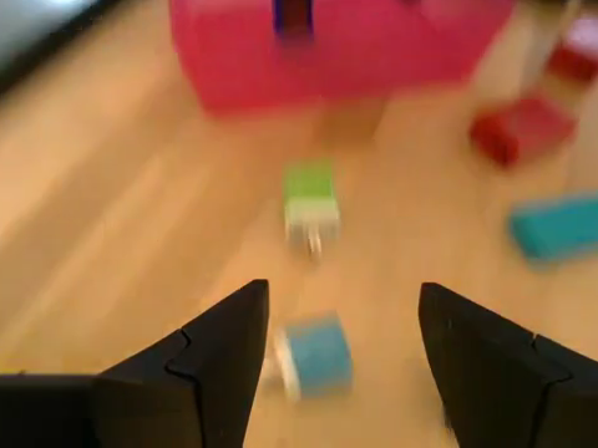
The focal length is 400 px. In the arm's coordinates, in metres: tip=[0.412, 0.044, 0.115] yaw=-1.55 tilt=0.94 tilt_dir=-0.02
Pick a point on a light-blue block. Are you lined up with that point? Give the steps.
Light-blue block: at (314, 355)
Where the gripper would land, going straight down: (317, 386)
Error right in the picture: about -0.002 m
Error up in the picture: about 0.012 m
Picture right, in the arm's axes = (cos(yaw), sin(yaw)) = (cos(-1.55), sin(-1.55)) = (0.021, -1.000)
Picture up, in the arm's axes = (-sin(yaw), cos(yaw)) = (1.000, 0.021)
Move = error right * picture right + error up * picture up = -0.002 * (0.021, -1.000) + 0.012 * (1.000, 0.021) = (0.012, 0.002) m
New position = tip + move = (0.412, 0.044) + (0.012, 0.002) = (0.424, 0.046) m
Length of the move = sqrt(0.012^2 + 0.002^2) = 0.012 m
Lined up (within 0.02 m)? 0.012 < 0.02, so yes
